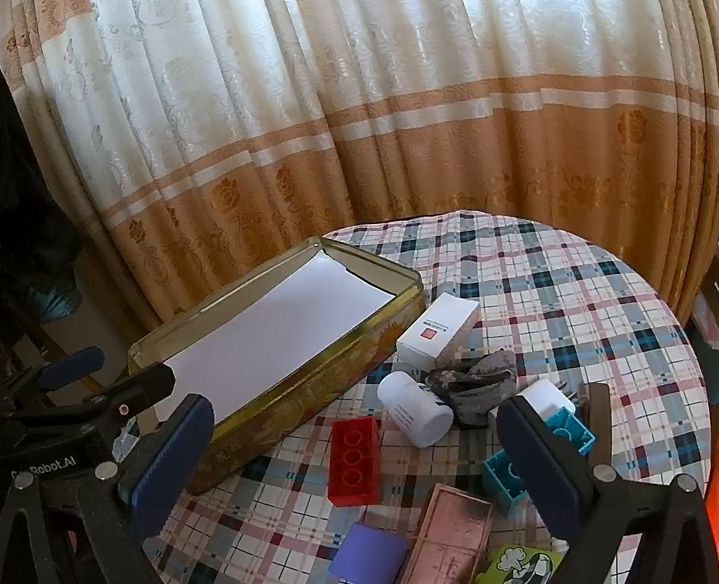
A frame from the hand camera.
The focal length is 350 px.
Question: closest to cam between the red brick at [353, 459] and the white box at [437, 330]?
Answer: The red brick is nearer.

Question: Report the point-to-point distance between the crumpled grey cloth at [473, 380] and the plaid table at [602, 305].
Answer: I'd say 16.9 cm.

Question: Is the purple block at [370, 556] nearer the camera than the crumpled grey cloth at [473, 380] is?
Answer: yep

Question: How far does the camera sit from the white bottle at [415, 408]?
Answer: 22.0 cm or so.

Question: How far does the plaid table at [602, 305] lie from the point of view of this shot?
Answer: Roughly 27.1 cm from the viewpoint.

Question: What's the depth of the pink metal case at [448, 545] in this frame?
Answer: About 14.7 cm.

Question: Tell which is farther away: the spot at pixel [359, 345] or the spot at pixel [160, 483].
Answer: The spot at pixel [359, 345] is the more distant one.

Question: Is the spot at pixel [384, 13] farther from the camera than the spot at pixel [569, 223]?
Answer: nope

